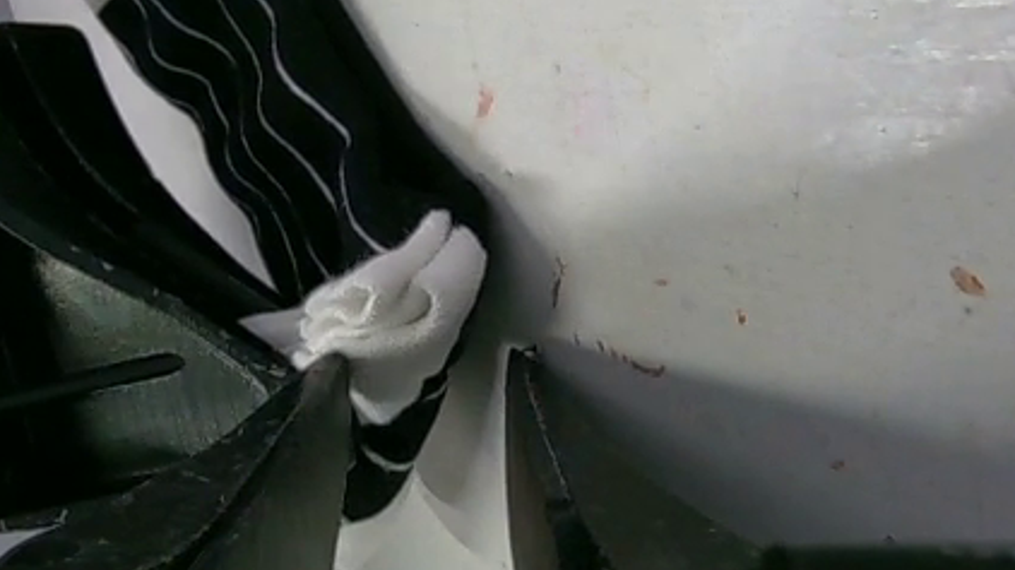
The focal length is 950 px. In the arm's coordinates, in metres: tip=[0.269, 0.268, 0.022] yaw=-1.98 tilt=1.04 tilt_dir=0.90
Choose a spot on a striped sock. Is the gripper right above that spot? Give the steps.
Striped sock: at (251, 80)
Where the gripper would land: (444, 374)
Offset right in the picture ≈ -0.064 m
Offset up in the picture ≈ 0.025 m
Picture right, in the arm's axes = (cos(yaw), sin(yaw)) = (cos(-1.98), sin(-1.98)) = (-0.398, -0.917)
Picture up, in the arm's axes = (-sin(yaw), cos(yaw)) = (0.917, -0.398)
Move = offset right * picture right + offset up * picture up = -0.064 * (-0.398, -0.917) + 0.025 * (0.917, -0.398) = (0.048, 0.049) m
Goal = tip + move = (0.269, 0.268) + (0.048, 0.049) = (0.317, 0.317) m
Distance to move = sqrt(0.048^2 + 0.049^2) = 0.069 m
Lined up (within 0.02 m)? 0.069 >= 0.02, so no
